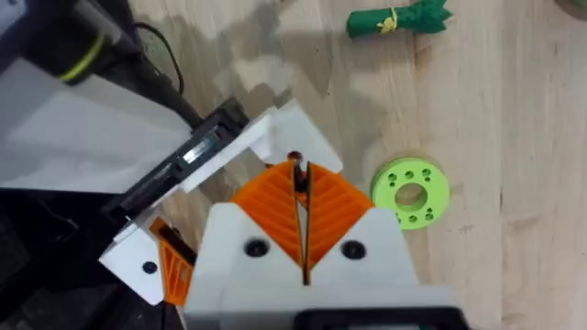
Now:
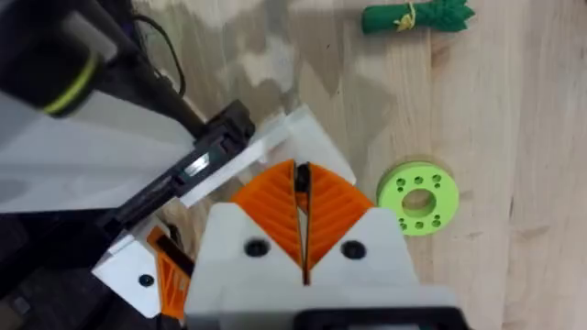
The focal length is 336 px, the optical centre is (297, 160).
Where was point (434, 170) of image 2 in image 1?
[423, 165]
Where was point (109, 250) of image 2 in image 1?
[115, 239]
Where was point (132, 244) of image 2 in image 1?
[136, 232]
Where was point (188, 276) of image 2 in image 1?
[190, 267]
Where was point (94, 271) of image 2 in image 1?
[100, 259]
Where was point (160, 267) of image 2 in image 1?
[163, 255]
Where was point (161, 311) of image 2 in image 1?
[165, 298]
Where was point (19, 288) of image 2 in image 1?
[21, 310]
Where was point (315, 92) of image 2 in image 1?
[307, 94]
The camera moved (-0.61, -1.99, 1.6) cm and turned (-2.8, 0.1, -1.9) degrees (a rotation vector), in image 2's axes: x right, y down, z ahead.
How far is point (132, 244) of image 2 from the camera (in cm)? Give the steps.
In image 1: (136, 232)
Lens distortion: small
Without the rotation = (136, 232) rotated by (2.8, -0.1, 1.9) degrees = (135, 210)
Shift in y = 210 - 244 = -34 px
Pixels from centre = 210 - 160 = 50 px
Depth = (focal length * move down - pixels from centre * move ahead) / shift = (336 * (-1.99) - 50 * 1.6) / (-34) = (-668.64 - 80) / (-34) = -748.64 / (-34) = 22.0 cm
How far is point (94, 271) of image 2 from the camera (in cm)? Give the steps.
In image 1: (100, 259)
Lens distortion: small
Without the rotation = (100, 259) rotated by (2.8, -0.1, 1.9) degrees = (99, 235)
Shift in y = 235 - 271 = -36 px
Pixels from centre = 235 - 160 = 75 px
Depth = (focal length * move down - pixels from centre * move ahead) / shift = (336 * (-1.99) - 75 * 1.6) / (-36) = (-668.64 - 120) / (-36) = -788.64 / (-36) = 21.9 cm
